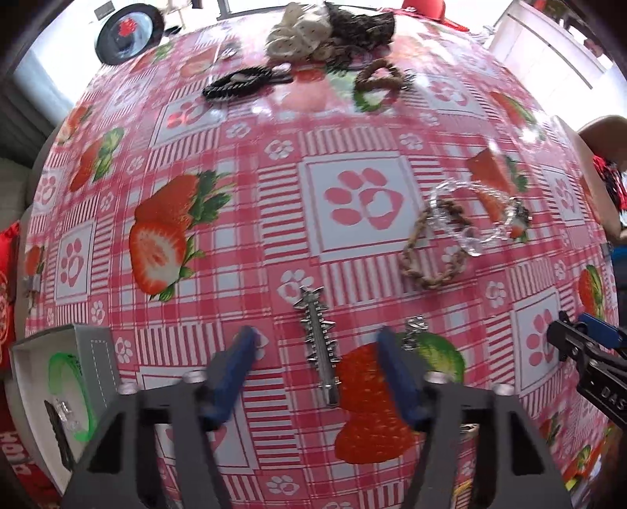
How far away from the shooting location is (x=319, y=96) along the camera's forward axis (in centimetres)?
16.7

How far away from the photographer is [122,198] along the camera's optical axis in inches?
5.75

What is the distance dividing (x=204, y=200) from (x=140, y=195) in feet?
0.213

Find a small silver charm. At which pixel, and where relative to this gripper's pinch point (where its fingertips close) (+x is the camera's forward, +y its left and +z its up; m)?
(415, 327), offset (-0.005, -0.056, 0.001)

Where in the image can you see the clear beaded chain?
(470, 219)

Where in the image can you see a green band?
(69, 388)

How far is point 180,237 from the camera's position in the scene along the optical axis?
5.41 inches

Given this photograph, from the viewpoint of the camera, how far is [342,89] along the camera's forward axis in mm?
171

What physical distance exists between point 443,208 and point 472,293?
0.057 m

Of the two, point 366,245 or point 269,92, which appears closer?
point 366,245

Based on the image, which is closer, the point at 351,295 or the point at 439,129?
the point at 351,295

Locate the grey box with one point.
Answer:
[98, 364]

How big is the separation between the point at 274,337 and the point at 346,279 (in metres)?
0.050

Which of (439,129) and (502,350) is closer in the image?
(502,350)

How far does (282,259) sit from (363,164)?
0.083 m

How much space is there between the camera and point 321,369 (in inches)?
4.50

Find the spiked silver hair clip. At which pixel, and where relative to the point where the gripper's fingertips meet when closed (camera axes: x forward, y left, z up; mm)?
(319,349), offset (-13, -2, -7)

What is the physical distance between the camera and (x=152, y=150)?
0.516 feet

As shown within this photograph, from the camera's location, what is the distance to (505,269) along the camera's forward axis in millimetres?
133

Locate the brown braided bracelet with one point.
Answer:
(431, 251)

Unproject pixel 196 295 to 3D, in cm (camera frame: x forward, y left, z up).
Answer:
(12.9, 7.0, -1.6)

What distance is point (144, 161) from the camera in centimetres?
15.4

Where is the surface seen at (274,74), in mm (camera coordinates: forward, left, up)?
(170, 39, 180)
